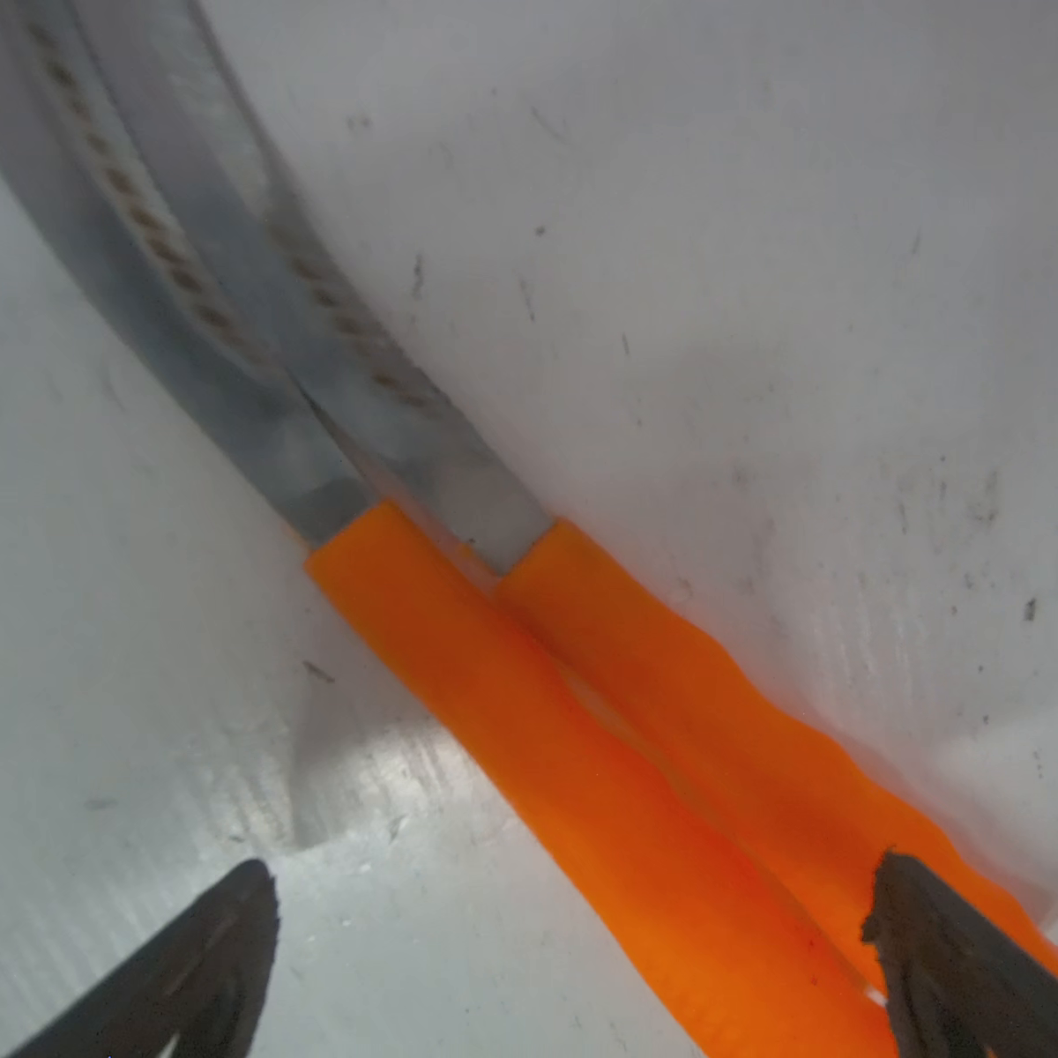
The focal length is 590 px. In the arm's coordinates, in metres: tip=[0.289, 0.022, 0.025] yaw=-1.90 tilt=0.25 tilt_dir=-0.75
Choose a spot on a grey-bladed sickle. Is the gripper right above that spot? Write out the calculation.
Grey-bladed sickle: pixel (12, 56)
Going straight down, the gripper lands at: (534, 840)
Offset right in the picture ≈ -0.062 m
Offset up in the picture ≈ 0.105 m
Picture right, in the arm's axes = (cos(yaw), sin(yaw)) = (cos(-1.90), sin(-1.90)) = (-0.323, -0.946)
Picture up, in the arm's axes = (-sin(yaw), cos(yaw)) = (0.946, -0.323)
Move = offset right · picture right + offset up · picture up = -0.062 · (-0.323, -0.946) + 0.105 · (0.946, -0.323) = (0.119, 0.025) m
Goal = tip + move = (0.289, 0.022) + (0.119, 0.025) = (0.408, 0.047) m
Length of the move = √(0.119² + 0.025²) = 0.122 m
Lined up (within 0.02 m)? 0.122 ≥ 0.02, so no
